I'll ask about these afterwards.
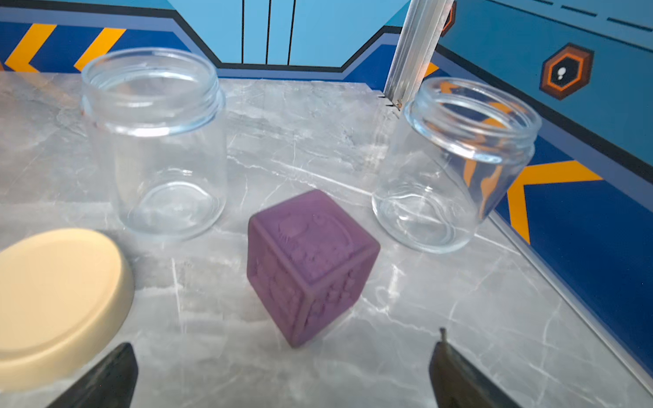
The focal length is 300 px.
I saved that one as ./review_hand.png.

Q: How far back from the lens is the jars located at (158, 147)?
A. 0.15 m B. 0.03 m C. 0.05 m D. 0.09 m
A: A.
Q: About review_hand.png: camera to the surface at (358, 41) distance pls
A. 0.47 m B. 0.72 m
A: A.
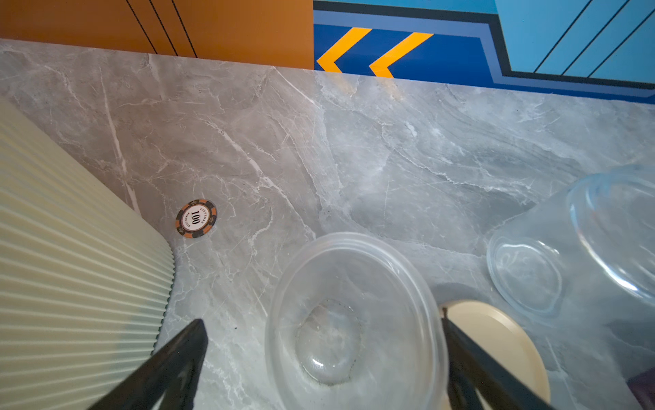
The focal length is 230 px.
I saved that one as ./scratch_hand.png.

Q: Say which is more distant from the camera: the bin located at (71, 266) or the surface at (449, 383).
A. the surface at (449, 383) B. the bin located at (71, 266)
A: B.
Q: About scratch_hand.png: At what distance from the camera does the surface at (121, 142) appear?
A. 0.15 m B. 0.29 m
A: B.
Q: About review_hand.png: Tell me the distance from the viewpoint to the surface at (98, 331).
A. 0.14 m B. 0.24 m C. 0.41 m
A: A.
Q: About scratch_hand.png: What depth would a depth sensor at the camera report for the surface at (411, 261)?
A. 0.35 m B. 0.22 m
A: B.
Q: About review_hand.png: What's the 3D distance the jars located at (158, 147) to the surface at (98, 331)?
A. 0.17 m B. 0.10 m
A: B.
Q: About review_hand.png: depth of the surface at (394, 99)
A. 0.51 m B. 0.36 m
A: A.
